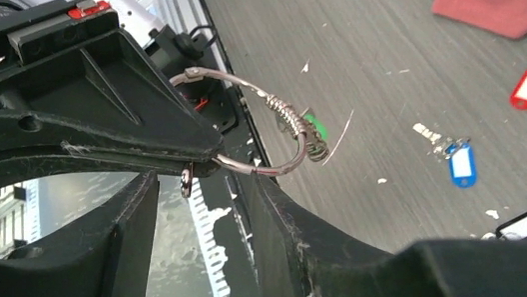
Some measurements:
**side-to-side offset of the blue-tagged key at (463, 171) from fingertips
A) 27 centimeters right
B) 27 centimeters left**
A) 27 centimeters right

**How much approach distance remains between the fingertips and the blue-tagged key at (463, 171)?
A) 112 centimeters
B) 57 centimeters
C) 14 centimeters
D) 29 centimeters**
C) 14 centimeters

